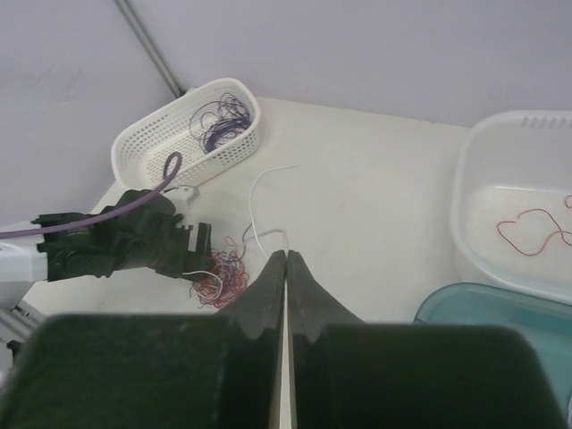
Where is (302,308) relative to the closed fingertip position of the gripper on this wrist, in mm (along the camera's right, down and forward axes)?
(5, 5, -66)

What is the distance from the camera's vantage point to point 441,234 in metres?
0.626

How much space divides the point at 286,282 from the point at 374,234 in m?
0.574

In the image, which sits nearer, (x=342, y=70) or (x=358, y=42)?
(x=358, y=42)

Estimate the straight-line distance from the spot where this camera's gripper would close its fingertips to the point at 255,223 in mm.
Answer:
583

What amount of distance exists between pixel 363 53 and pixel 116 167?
60.1 cm

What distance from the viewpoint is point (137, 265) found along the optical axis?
508 mm

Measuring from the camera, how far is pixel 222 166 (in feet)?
2.647

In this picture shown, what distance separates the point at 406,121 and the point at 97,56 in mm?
761

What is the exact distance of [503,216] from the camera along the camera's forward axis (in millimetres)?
605

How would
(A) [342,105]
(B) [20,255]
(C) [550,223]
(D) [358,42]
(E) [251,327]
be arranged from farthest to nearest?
(A) [342,105]
(D) [358,42]
(C) [550,223]
(B) [20,255]
(E) [251,327]

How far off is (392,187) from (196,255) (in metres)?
0.404

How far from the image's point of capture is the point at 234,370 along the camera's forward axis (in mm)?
39

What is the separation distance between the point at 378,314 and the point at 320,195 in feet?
0.887

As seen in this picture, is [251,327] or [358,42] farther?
[358,42]

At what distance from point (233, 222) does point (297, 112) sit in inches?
13.23

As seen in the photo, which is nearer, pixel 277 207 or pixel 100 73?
pixel 277 207

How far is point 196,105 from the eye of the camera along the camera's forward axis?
35.78 inches

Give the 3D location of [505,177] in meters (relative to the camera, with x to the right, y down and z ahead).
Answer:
(0.389, -0.070, 0.617)

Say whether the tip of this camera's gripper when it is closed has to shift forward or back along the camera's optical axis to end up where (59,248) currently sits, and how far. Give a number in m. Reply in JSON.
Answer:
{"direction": "forward", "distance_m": 0.266}

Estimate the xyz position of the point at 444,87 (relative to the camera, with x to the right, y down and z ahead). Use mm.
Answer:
(311, -257, 684)

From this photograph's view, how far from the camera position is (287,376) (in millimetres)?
111

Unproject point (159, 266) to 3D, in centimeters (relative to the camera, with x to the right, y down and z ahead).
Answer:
(-19.9, 7.7, 53.8)

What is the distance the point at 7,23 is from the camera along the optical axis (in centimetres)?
67.7

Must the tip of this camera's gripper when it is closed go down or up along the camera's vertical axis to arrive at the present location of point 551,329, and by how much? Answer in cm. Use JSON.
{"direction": "down", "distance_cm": 13.8}

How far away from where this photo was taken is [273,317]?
7.8 centimetres

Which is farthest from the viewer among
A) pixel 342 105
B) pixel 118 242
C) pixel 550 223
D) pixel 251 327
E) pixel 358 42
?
pixel 342 105
